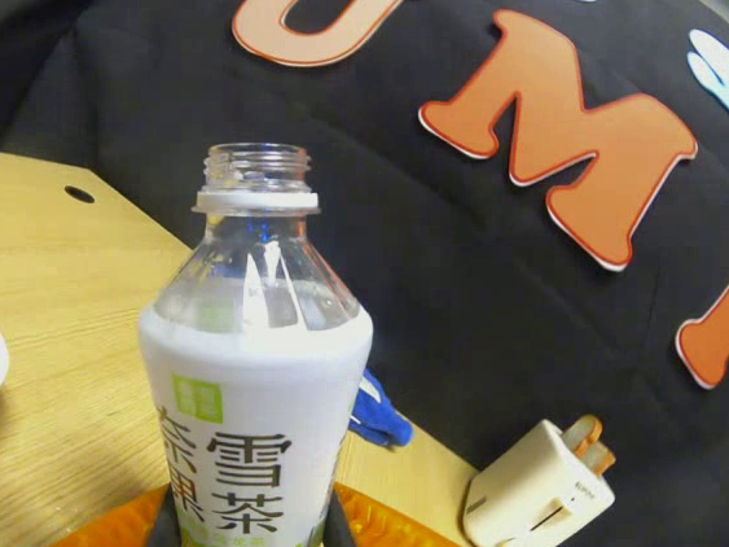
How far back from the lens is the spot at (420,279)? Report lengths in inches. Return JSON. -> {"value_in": 21.4}
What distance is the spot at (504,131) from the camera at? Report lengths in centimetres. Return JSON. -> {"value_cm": 50.3}
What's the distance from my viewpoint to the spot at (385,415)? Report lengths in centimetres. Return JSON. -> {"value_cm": 47.6}
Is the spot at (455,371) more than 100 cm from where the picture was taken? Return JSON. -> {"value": false}
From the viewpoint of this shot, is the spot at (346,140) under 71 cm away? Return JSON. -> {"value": true}
